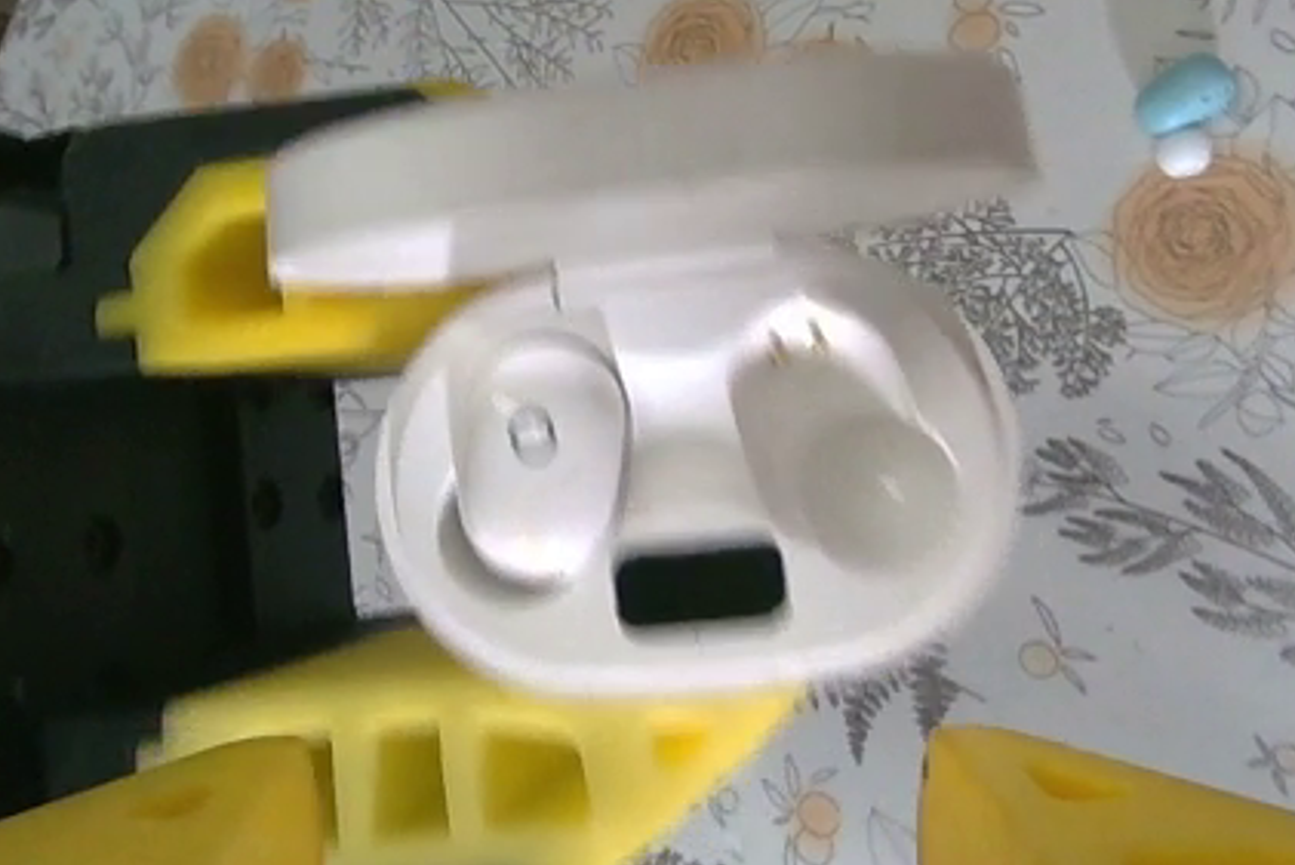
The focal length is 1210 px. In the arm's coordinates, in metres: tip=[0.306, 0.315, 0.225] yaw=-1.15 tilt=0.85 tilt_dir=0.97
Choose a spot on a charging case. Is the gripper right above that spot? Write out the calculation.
Charging case: pixel (687, 490)
Where the gripper would land: (740, 767)
Gap right in the image ≈ 0.000 m
Gap up in the image ≈ 0.025 m
Image right, in the arm's axes = (cos(yaw), sin(yaw)) = (cos(-1.15), sin(-1.15)) = (0.408, -0.913)
Image up, in the arm's axes = (-sin(yaw), cos(yaw)) = (0.913, 0.408)
Move = gap right × image right + gap up × image up = 0.000 × (0.408, -0.913) + 0.025 × (0.913, 0.408) = (0.023, 0.010) m
Target = tip + move = (0.306, 0.315) + (0.023, 0.010) = (0.329, 0.325) m
Distance to move = √(0.023² + 0.010²) = 0.025 m
Lined up (within 0.02 m)? 0.025 ≥ 0.02, so no
